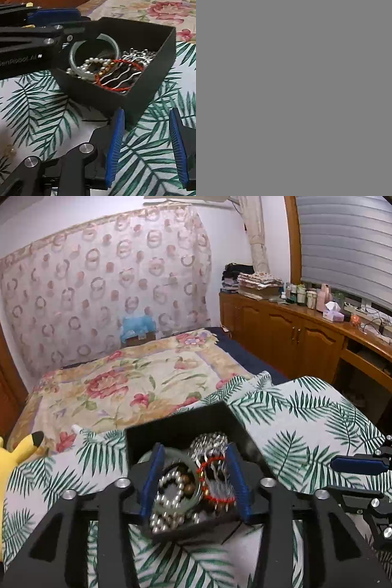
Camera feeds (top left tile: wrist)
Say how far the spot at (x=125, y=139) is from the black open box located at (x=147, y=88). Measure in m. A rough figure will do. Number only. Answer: 0.06
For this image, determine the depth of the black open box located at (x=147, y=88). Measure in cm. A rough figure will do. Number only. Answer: 20
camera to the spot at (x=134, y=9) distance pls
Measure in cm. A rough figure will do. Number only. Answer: 105
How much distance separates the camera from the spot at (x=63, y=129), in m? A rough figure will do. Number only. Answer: 0.24
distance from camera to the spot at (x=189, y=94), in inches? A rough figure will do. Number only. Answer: 8
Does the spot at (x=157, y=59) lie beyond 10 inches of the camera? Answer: no
